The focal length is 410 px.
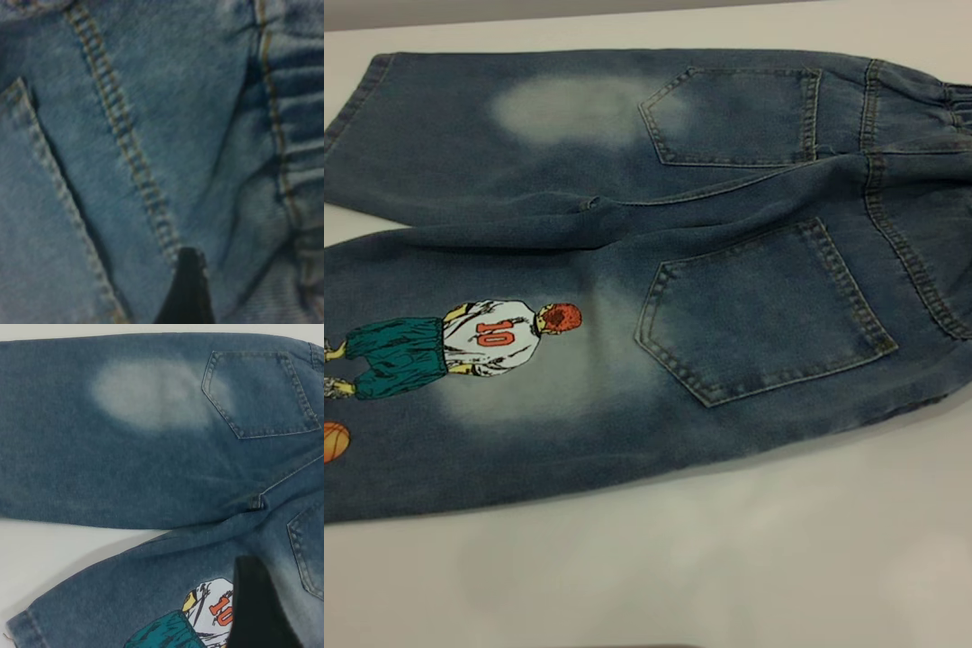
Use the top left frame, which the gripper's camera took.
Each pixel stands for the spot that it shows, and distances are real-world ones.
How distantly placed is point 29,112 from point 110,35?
2.32 inches

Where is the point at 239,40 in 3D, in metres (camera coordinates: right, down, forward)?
(0.026, -0.041, 0.139)

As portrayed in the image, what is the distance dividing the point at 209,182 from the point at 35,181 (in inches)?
3.65

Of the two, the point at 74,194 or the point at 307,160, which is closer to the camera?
the point at 307,160

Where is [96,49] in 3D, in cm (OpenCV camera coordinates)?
(-2.7, -4.6, 17.0)

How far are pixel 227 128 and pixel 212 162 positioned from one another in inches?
0.55

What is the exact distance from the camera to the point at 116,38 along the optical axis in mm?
164

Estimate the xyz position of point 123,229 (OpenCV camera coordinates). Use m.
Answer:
(-0.017, 0.030, 0.181)

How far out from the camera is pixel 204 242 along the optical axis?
161 millimetres

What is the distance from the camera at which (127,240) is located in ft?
0.59

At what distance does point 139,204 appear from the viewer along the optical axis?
0.17 meters

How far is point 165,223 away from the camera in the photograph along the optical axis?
6.65 inches

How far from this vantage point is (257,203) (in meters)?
0.15

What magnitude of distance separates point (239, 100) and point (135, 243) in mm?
77

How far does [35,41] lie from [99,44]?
0.04m

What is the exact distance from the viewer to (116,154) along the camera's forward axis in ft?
0.57

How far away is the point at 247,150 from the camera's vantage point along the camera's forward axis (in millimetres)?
146

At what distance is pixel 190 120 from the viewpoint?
15.5 cm

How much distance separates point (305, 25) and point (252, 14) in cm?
1.7

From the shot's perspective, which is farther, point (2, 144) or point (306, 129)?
point (2, 144)

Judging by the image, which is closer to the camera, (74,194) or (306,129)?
(306,129)
